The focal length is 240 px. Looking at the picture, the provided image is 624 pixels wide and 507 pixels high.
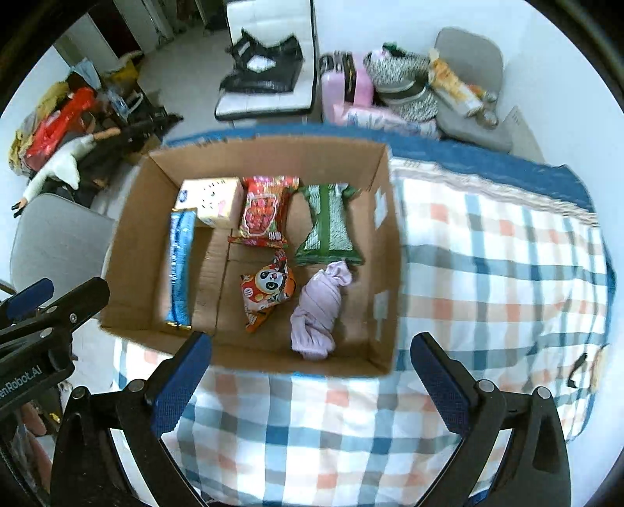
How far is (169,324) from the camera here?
30.1 centimetres

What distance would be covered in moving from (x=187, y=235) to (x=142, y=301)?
124 millimetres

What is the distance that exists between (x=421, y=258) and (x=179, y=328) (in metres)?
0.35

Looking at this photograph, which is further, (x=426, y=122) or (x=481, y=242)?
(x=426, y=122)

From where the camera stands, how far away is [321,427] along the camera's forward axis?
0.26 metres

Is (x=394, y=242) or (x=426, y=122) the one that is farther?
(x=426, y=122)

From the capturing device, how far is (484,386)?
6.1 centimetres

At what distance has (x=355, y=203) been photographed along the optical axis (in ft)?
1.11

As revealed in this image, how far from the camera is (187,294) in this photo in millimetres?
300

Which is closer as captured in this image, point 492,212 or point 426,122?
point 492,212

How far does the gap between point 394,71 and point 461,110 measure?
0.34m

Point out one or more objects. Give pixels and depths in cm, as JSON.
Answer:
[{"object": "yellow tissue pack", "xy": [211, 203], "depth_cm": 29.8}, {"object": "open cardboard box", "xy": [133, 250], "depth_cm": 27.0}, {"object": "checked cloth", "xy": [488, 273], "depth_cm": 29.7}, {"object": "lilac cloth", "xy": [318, 312], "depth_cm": 25.8}, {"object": "panda snack bag", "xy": [267, 289], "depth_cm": 27.0}, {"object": "long blue packet", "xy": [179, 265], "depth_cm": 28.6}]

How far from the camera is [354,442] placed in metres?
0.25

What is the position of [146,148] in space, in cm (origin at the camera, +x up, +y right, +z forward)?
(81.6, -113.7, 124.7)

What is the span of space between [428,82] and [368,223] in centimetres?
97.6

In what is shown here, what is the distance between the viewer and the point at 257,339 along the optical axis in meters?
0.29

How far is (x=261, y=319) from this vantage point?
0.935ft

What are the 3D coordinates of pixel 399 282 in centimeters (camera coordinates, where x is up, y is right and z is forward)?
(-1.5, 8.1, 20.5)
